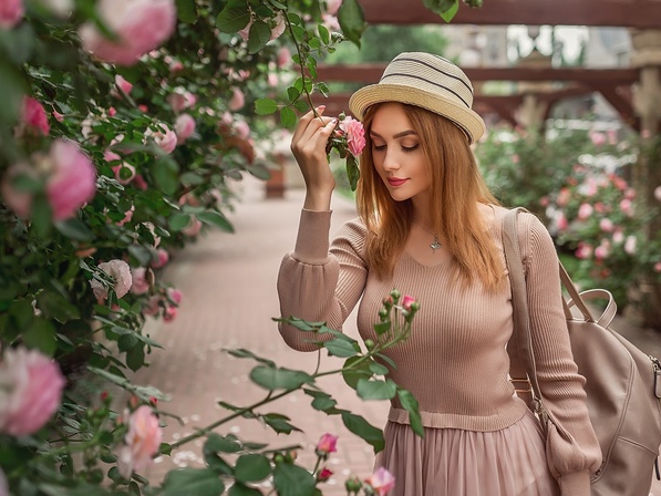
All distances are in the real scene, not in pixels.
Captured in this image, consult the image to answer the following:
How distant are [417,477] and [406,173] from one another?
732mm

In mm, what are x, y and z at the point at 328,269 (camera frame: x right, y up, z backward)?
(-5, -48, -1770)

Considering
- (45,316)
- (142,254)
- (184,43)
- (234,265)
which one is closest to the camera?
(45,316)

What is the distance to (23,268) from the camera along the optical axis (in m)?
1.18

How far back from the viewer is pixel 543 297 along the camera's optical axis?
190 cm

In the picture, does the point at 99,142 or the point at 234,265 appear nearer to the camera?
the point at 99,142

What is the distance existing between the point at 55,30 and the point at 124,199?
597 millimetres

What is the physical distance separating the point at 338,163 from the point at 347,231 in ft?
74.9

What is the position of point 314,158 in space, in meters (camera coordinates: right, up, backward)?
(-0.03, 0.19, -1.69)

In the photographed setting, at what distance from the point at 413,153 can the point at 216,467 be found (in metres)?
1.03

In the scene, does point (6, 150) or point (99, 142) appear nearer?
point (6, 150)

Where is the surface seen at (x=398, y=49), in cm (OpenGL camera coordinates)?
(254, 747, -2988)

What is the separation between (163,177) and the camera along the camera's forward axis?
1003 millimetres

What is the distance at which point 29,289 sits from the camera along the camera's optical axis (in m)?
1.30

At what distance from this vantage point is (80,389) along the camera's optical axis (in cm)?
493

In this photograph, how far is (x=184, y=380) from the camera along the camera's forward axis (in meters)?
6.31

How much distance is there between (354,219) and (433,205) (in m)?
0.32

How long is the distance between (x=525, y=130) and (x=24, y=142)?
1315cm

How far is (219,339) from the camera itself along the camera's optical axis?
25.7 feet

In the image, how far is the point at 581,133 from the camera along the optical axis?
1259cm

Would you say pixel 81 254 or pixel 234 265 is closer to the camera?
pixel 81 254

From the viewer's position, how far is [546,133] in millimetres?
13093

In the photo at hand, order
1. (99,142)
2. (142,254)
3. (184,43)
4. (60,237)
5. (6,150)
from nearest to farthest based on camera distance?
(6,150) < (60,237) < (142,254) < (99,142) < (184,43)
